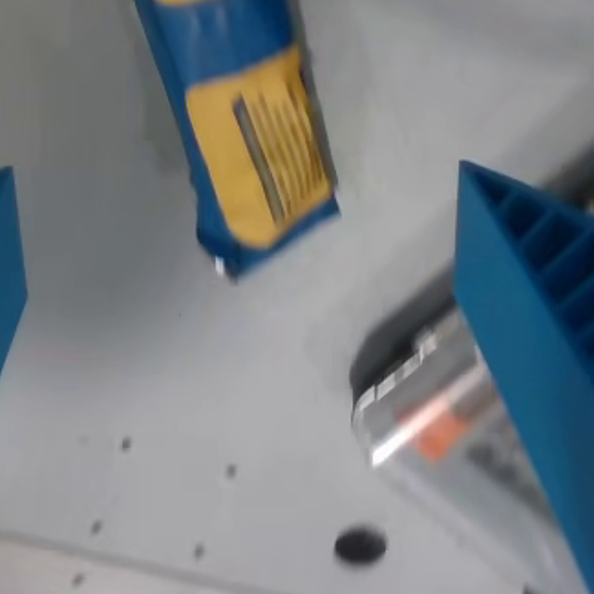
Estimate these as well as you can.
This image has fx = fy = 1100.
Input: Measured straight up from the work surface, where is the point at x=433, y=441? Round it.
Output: 0.02 m.
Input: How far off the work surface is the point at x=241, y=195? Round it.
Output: 0.03 m.
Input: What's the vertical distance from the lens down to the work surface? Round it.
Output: 0.29 m.
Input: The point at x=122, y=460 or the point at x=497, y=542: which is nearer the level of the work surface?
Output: The point at x=122, y=460.
